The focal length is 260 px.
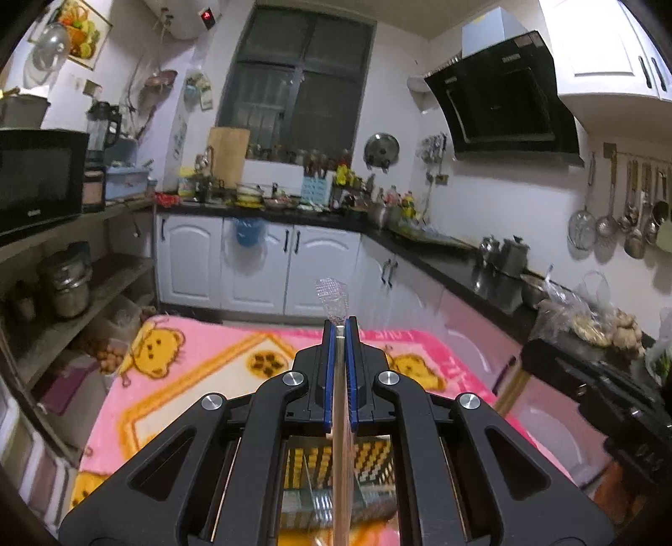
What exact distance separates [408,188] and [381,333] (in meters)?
1.68

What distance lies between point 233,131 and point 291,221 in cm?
94.7

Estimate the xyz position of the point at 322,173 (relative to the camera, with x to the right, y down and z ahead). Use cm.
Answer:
(-10.3, -73.2, 193.2)

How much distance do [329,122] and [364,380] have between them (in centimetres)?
219.6

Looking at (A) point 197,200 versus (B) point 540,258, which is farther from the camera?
(A) point 197,200

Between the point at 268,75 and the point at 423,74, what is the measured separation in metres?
1.40

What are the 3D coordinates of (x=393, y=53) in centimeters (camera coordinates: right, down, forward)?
(52.6, -192.9, 170.4)

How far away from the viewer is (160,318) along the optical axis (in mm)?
533

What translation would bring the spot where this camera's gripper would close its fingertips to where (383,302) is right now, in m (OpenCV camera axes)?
(0.233, 0.135, 1.101)

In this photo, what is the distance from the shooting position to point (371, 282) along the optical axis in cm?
139.2

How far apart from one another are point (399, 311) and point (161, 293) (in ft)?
4.64

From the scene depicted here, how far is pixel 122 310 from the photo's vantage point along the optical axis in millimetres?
916

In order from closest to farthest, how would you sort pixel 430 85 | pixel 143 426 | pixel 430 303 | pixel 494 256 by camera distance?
pixel 143 426, pixel 430 303, pixel 494 256, pixel 430 85

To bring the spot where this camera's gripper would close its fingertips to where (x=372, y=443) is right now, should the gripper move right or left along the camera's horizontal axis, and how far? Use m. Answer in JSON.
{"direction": "right", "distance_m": 0.042}

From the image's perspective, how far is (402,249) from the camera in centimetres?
108.1

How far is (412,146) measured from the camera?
1975 millimetres

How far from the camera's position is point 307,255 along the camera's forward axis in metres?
1.53

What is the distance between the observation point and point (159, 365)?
1.335ft

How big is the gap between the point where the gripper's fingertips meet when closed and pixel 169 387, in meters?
0.43

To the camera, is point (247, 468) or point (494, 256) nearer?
point (247, 468)

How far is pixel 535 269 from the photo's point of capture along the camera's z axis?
928 mm

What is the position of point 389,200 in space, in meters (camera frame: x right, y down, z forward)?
(0.369, -0.461, 1.707)

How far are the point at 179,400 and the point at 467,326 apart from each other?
74.5 cm

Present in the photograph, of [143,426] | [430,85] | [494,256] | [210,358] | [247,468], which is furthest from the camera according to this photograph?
[430,85]

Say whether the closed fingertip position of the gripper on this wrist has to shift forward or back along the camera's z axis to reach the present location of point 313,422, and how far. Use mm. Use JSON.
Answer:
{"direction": "back", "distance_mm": 63}

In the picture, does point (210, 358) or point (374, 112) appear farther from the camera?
point (374, 112)

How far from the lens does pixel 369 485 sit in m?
0.26
